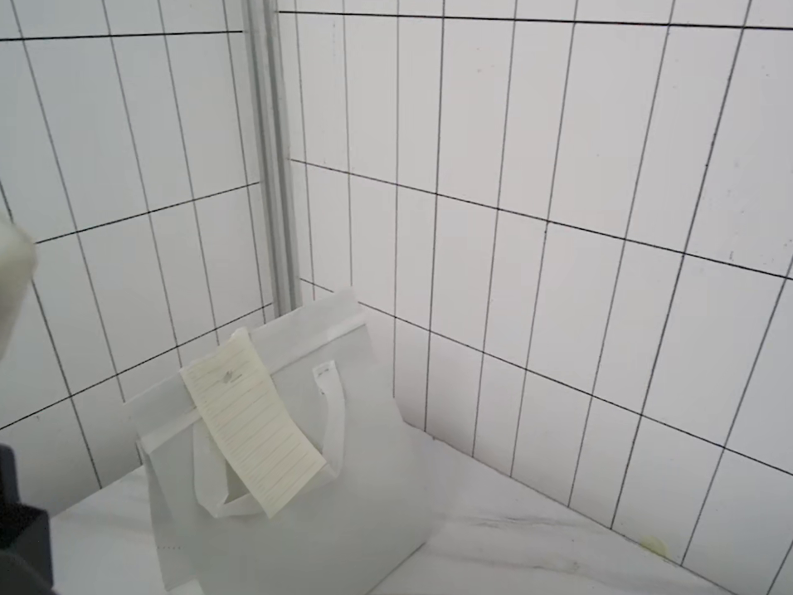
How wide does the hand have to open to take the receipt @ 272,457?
Around 6.4 cm, I'd say.
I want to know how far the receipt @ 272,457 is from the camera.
45.9 cm, roughly.
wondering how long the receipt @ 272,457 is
Roughly 12.5 cm at its longest.
